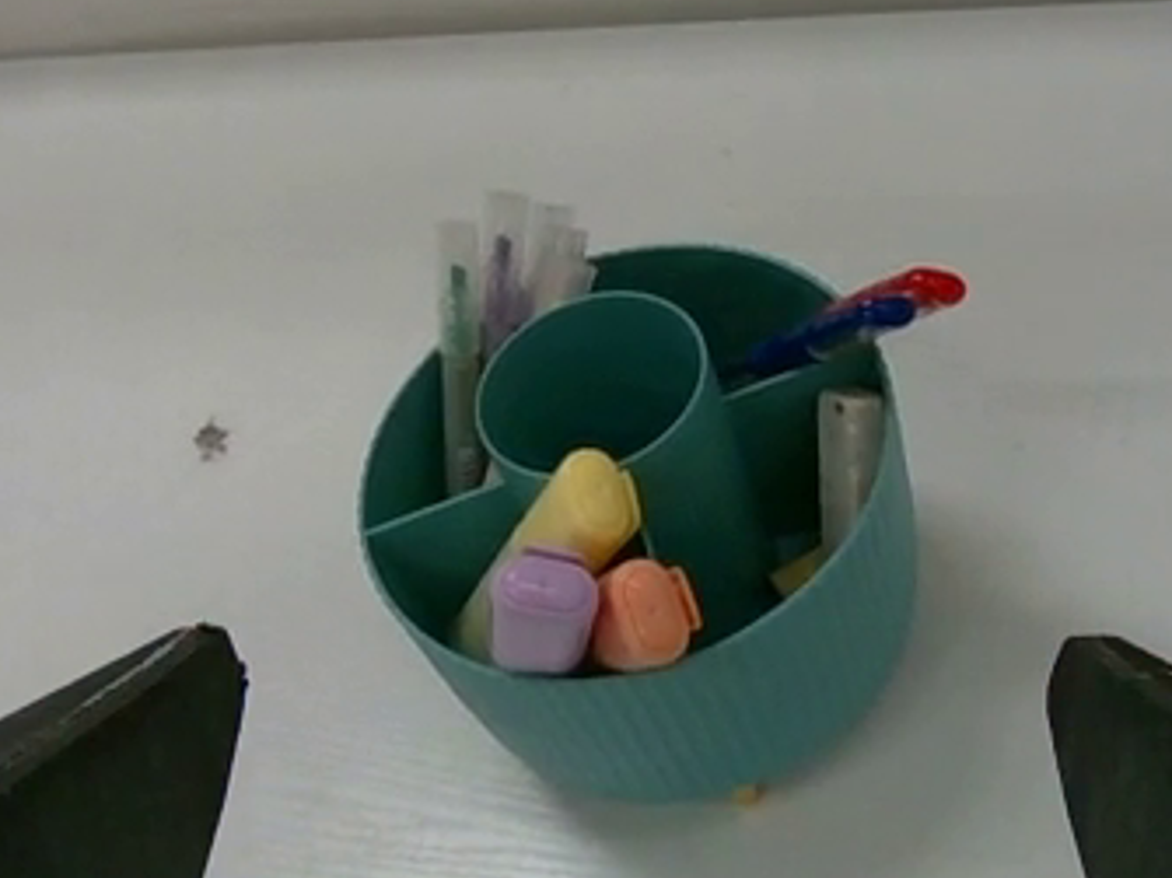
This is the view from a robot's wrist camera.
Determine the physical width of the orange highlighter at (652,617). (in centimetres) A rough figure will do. 2
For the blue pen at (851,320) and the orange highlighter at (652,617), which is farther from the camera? blue pen
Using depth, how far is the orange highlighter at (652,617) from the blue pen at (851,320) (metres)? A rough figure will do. 0.10
